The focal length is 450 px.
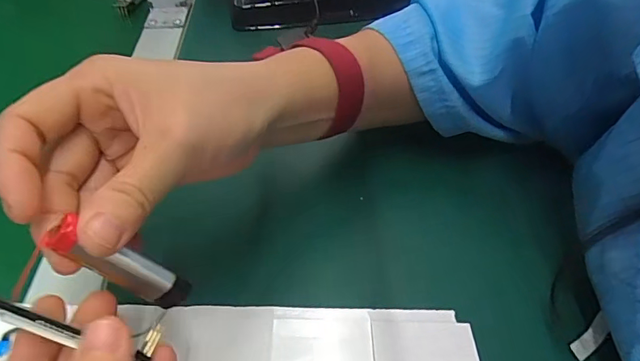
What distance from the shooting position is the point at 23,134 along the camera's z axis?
16.1 cm

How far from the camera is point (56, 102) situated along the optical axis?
16.7 centimetres

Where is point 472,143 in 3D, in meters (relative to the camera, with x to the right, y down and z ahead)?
(0.104, -0.026, 0.313)

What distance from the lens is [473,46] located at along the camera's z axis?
0.863 ft

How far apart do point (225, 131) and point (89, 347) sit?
0.293 feet

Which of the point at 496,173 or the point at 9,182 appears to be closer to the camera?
the point at 9,182

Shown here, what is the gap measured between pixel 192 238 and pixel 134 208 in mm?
124

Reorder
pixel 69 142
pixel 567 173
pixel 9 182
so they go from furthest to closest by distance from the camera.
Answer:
pixel 567 173 → pixel 69 142 → pixel 9 182

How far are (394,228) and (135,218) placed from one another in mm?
184

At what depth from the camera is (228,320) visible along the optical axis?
0.232 metres

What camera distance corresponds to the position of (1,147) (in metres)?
0.157

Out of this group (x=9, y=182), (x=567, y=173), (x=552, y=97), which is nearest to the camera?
(x=9, y=182)

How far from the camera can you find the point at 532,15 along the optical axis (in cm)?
24.0

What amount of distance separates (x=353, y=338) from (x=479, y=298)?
85mm

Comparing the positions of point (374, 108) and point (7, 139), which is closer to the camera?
point (7, 139)

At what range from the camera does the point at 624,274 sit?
0.196 m

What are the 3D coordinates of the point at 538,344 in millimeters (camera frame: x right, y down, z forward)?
(112, 83, 243)

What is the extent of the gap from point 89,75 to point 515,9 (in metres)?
0.227

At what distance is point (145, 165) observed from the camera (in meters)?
0.165

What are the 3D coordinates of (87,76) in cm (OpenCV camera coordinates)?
(-9.2, -4.1, 17.2)

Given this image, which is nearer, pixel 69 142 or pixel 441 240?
pixel 69 142

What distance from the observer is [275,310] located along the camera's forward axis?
23.7 centimetres

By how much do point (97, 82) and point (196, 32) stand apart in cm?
30.9
